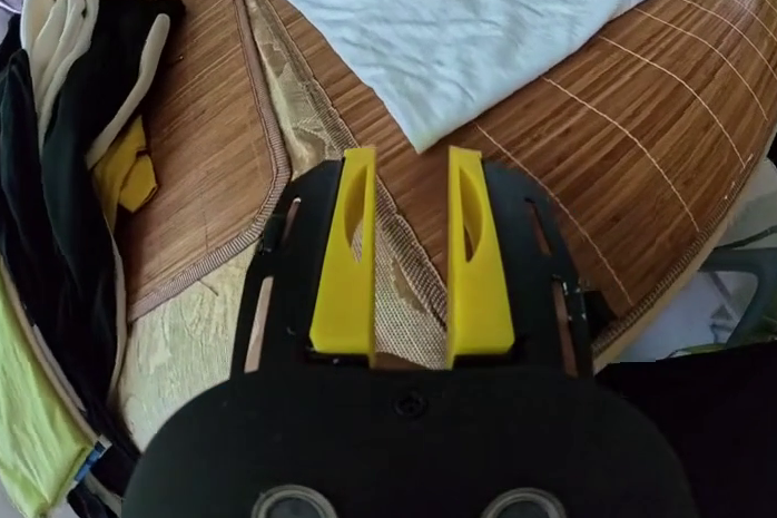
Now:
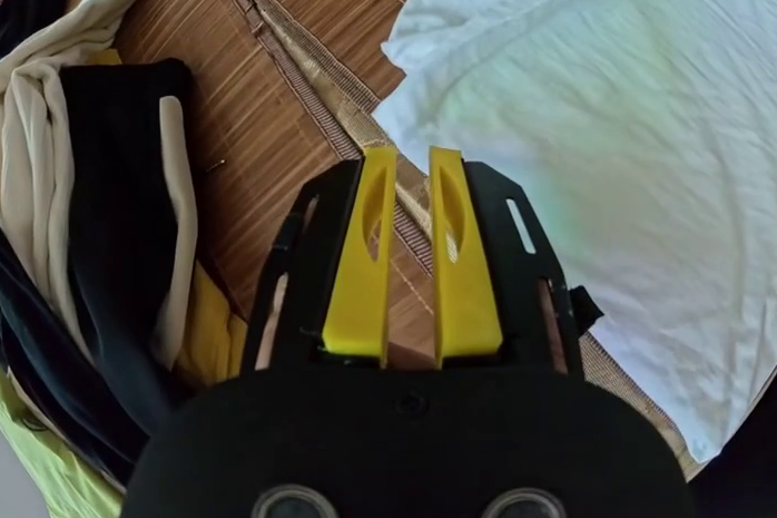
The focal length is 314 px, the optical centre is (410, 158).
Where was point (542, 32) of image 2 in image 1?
out of view
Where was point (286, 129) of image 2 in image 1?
[223, 38]
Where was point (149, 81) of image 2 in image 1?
[155, 8]
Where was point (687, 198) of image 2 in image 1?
[475, 74]
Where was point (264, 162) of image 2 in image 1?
[204, 57]
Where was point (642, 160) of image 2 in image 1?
[437, 47]
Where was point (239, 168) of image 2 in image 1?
[189, 62]
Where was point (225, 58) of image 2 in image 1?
[208, 1]
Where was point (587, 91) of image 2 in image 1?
[409, 8]
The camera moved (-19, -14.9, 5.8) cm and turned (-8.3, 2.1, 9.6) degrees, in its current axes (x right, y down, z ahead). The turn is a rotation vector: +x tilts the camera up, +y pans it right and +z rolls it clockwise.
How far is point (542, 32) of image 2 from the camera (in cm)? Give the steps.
Match in image 1: out of view, so can't triangulate
Estimated depth ~ 25.5 cm
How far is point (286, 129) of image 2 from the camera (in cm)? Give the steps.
Match in image 1: (223, 38)
Lens distortion: too large to triangulate
Estimated depth ~ 29.4 cm
